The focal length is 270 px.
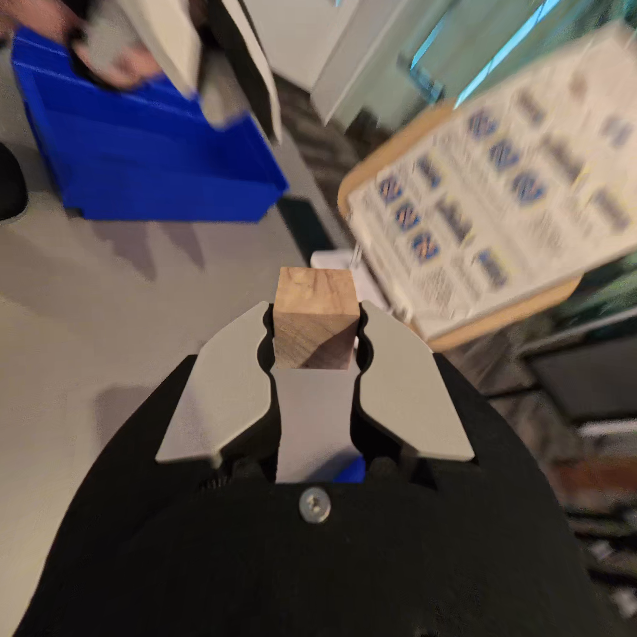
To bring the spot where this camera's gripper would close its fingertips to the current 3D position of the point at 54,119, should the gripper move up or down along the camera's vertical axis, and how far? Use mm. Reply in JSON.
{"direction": "up", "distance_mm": 270}

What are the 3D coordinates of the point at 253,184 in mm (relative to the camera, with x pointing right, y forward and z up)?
(-98, 407, 203)

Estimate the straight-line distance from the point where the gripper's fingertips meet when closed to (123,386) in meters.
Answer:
0.266

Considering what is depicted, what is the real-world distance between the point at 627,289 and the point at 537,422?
12.578ft

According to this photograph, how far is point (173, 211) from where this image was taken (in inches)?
15.33

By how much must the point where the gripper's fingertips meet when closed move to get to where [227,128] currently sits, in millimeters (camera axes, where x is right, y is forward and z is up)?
(-175, 371, 360)

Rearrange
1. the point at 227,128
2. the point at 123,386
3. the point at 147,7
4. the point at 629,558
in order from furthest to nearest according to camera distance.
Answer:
1. the point at 629,558
2. the point at 227,128
3. the point at 123,386
4. the point at 147,7

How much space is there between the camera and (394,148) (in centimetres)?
43.7

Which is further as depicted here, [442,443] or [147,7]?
[147,7]

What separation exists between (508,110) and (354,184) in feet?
0.762

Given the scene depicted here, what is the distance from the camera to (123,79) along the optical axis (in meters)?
0.182

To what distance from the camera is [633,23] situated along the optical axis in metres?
3.414

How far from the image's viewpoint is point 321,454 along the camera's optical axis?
387mm

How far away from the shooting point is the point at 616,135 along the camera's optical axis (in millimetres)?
348

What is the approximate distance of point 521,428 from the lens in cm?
239.4

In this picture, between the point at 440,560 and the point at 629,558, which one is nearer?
the point at 440,560

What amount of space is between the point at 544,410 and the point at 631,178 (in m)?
3.528

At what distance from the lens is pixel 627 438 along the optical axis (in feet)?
10.031

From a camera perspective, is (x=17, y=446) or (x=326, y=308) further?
(x=17, y=446)

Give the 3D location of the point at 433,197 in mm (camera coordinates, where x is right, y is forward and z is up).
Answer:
(175, 409, 185)

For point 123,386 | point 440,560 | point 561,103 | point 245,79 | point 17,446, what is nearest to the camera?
point 440,560

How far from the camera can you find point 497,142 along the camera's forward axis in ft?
1.237

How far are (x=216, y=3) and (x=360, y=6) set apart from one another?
3605 mm

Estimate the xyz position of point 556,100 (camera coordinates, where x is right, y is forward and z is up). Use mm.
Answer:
(324, 364, 297)

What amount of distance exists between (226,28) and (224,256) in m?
0.307

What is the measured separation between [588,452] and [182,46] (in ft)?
14.674

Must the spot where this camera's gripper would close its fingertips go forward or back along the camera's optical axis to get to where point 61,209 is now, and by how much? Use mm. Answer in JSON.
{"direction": "forward", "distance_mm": 184}
